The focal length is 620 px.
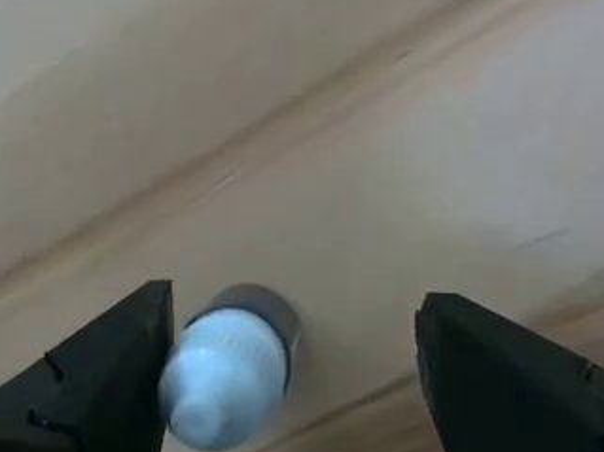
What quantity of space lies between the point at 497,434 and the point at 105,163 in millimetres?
86

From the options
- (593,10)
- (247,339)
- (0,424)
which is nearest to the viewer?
(0,424)

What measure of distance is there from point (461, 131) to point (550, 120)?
1.6 centimetres

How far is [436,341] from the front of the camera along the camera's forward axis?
0.328 feet

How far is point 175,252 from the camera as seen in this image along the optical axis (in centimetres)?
12.3

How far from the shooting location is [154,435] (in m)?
0.088

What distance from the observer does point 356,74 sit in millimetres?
119

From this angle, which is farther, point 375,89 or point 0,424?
point 375,89

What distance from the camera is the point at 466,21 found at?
0.117m

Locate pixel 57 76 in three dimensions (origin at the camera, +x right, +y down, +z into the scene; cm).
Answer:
(-5.1, -3.1, 12.2)

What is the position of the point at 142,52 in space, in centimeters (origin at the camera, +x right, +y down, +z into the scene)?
(-3.2, -3.5, 12.0)

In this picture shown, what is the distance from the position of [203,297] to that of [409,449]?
0.166 feet

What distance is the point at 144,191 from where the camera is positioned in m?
0.123

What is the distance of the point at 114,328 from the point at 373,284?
0.057 m

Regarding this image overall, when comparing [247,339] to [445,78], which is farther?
[445,78]

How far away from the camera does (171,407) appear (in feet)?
0.267

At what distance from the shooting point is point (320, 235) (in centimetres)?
12.2

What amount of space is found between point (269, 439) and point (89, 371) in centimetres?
6.6

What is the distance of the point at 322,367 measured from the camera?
0.124 m

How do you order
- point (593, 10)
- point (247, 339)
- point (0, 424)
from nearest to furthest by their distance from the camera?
point (0, 424), point (247, 339), point (593, 10)

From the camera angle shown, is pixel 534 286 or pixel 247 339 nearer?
pixel 247 339

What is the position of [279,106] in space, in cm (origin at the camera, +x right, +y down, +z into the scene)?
(-0.5, -2.3, 12.0)
